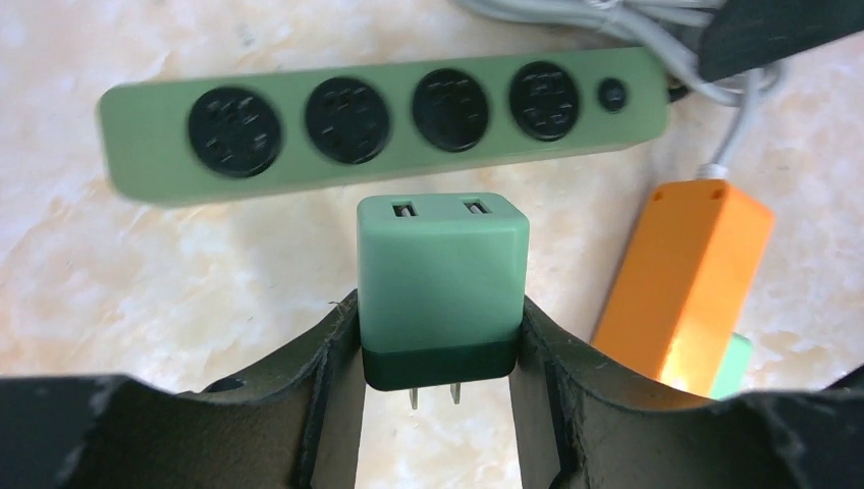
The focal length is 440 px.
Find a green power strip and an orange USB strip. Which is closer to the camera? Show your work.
Green power strip: at (211, 140), depth ~ 17.0 cm
Orange USB strip: at (703, 228), depth ~ 19.6 cm
Compare the depths: 17.0 < 19.6
Closer: green power strip
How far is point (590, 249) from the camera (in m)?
0.239
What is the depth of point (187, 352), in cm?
19.8
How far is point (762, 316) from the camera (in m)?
0.265
